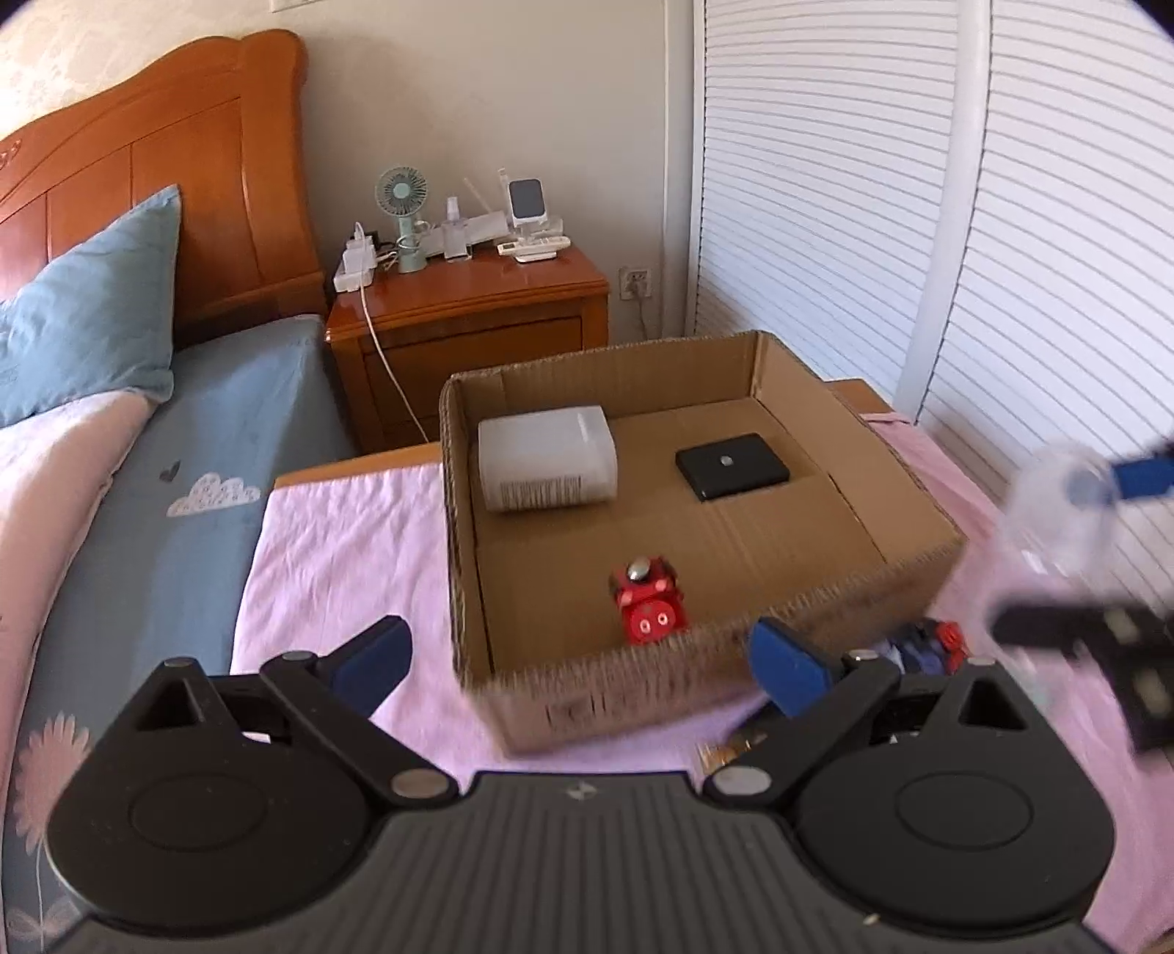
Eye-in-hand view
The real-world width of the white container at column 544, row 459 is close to 8.1 cm.
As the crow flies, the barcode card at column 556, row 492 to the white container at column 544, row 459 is 2.2 cm.
